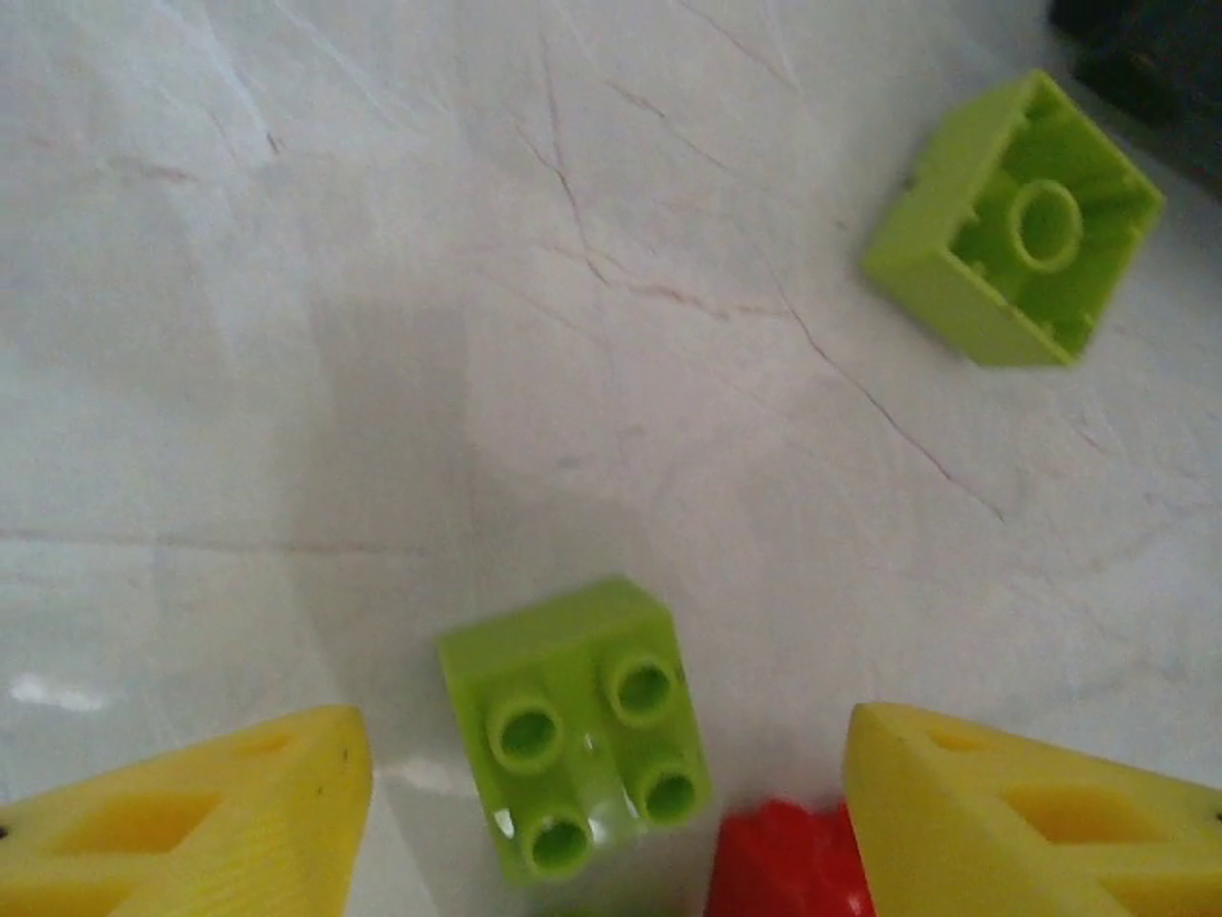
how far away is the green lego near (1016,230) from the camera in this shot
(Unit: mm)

approx. 112mm

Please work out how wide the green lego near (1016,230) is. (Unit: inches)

approx. 1.4in

